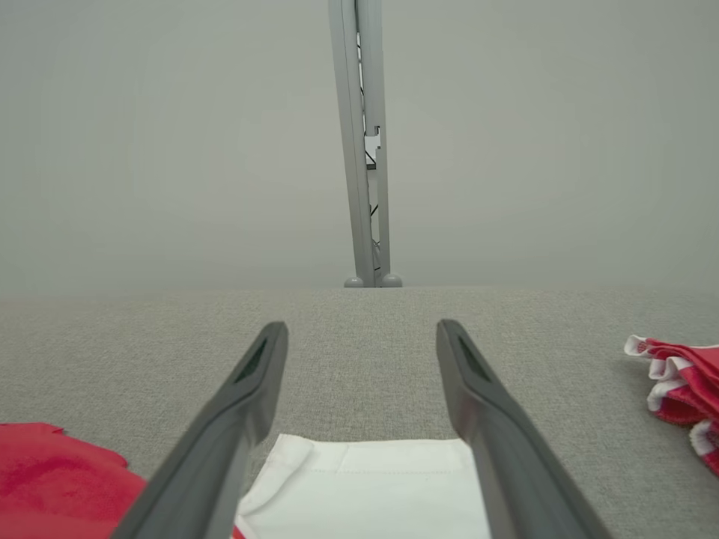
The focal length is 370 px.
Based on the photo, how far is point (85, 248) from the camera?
2.493 ft

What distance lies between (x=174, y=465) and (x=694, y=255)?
818 mm

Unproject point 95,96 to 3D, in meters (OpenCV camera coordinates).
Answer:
(-0.440, -0.287, 0.625)

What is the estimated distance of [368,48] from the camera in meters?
0.562

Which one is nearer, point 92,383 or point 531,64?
point 92,383

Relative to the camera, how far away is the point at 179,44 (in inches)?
22.75

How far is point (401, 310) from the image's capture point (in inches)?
14.15

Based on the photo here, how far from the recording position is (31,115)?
64.9 cm

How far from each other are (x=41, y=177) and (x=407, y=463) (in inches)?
33.70

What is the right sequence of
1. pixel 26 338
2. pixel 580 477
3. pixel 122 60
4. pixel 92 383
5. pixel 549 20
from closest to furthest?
1. pixel 580 477
2. pixel 92 383
3. pixel 26 338
4. pixel 549 20
5. pixel 122 60

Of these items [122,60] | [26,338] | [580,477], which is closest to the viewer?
[580,477]

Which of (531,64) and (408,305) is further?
(531,64)

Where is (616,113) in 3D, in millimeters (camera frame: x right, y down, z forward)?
(373, -226, 549)

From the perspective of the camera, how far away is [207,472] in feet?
0.197

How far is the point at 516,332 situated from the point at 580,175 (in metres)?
0.407

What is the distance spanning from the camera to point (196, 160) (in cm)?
65.5

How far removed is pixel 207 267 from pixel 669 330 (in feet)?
2.371

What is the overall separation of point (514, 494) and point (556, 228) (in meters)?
0.660

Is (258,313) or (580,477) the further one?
(258,313)

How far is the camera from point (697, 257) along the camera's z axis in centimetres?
61.8

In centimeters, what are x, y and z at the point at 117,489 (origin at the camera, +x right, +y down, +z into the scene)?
(-11.7, 10.6, 16.8)

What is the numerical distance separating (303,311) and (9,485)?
0.795ft

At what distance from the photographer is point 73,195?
71.0cm
